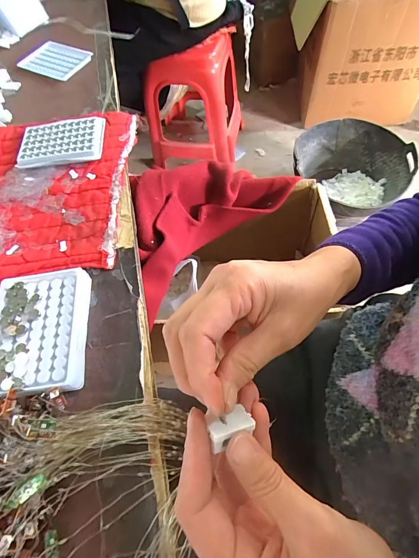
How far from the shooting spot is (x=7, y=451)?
0.909ft

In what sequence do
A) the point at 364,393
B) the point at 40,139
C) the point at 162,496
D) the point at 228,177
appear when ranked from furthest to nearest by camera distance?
the point at 228,177 → the point at 40,139 → the point at 364,393 → the point at 162,496

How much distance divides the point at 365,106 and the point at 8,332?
1631mm

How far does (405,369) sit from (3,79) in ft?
2.692

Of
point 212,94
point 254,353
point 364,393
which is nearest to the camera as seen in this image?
point 254,353

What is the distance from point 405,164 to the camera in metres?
1.156

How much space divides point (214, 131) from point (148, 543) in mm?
1293

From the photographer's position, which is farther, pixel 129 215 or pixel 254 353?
pixel 129 215

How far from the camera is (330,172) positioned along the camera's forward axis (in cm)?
132.4

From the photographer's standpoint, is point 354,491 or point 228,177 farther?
point 228,177

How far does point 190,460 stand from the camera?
168 mm

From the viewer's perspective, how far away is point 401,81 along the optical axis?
1.296 meters

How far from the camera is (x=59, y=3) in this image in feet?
2.399

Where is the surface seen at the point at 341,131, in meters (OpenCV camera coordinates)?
(0.521, -0.586, 1.246)

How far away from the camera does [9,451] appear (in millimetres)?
277

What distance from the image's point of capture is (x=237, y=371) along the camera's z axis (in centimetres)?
18.1

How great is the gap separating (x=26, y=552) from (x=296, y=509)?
0.258 m

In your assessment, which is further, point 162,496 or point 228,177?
point 228,177

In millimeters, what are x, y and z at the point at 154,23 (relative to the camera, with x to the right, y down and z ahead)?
(-174, -811, 986)

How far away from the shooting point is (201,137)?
1.590 meters

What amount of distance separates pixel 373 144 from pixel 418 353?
4.001 ft

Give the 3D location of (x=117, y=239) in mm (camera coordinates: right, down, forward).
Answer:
(-123, -54, 425)

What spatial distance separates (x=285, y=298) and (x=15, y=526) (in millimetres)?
293
